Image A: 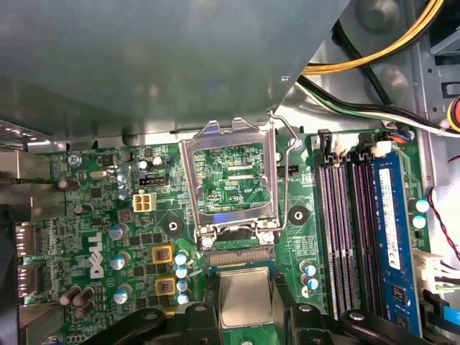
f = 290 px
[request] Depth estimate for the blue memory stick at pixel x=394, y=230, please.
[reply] 147 mm or so.
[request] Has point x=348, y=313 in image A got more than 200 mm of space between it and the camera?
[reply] No.
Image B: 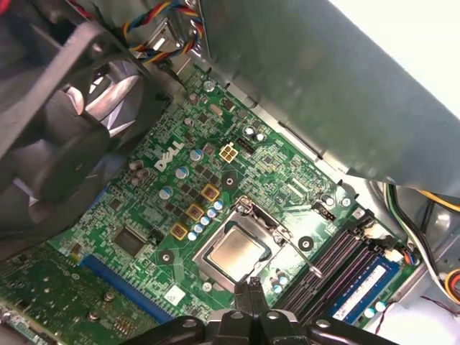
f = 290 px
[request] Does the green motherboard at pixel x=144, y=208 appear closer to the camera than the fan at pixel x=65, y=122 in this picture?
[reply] No.
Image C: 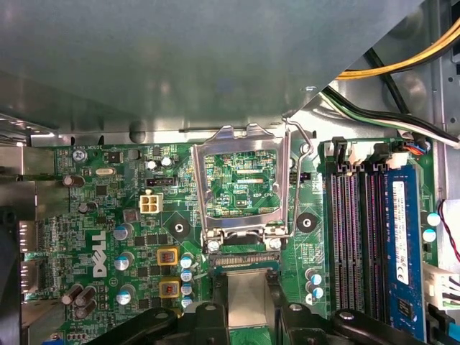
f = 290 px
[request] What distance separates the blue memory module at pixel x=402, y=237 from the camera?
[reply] Depth: 148 mm.
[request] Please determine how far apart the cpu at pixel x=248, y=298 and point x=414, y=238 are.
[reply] It comes to 90 mm.
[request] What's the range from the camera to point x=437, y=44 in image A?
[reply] 178 mm from the camera.
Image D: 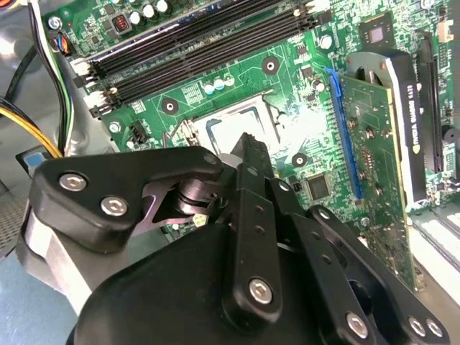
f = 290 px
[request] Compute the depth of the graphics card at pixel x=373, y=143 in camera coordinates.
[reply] Roughly 165 mm from the viewpoint.
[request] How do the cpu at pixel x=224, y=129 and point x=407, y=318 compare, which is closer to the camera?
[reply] Should be point x=407, y=318.
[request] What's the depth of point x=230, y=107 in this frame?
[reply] Roughly 199 mm from the viewpoint.
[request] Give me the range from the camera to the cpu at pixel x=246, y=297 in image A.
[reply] It's roughly 157 mm from the lens.
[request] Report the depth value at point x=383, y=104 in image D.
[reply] Somewhere near 138 mm.
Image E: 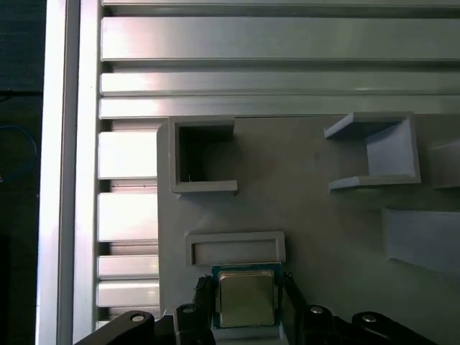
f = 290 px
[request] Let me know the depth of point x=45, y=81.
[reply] Point x=45, y=81 sits about 185 mm away.
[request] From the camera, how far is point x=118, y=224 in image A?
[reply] About 164 mm.
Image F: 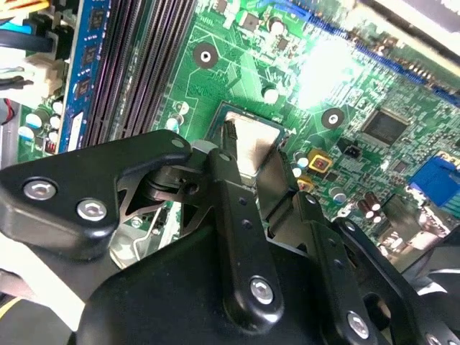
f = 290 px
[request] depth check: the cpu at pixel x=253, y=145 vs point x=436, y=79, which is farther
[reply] I'd go with the cpu at pixel x=253, y=145.
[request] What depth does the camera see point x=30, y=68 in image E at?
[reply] It's about 1054 mm away.
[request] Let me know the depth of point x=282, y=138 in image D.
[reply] That's 213 mm.
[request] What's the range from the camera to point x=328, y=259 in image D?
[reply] Roughly 87 mm.
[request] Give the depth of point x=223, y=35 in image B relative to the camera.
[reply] 138 mm from the camera.
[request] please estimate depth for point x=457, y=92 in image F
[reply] Approximately 103 mm.
